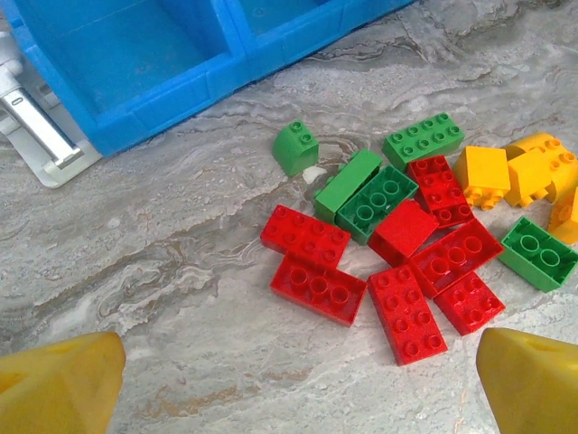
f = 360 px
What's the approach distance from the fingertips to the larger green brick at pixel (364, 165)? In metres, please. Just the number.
0.207
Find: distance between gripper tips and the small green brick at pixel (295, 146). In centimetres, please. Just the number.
22.9
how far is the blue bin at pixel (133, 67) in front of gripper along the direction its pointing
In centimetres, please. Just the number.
35.1
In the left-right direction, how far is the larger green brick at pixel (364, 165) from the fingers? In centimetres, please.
right: 5.3
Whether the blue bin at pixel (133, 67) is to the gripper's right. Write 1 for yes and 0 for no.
0
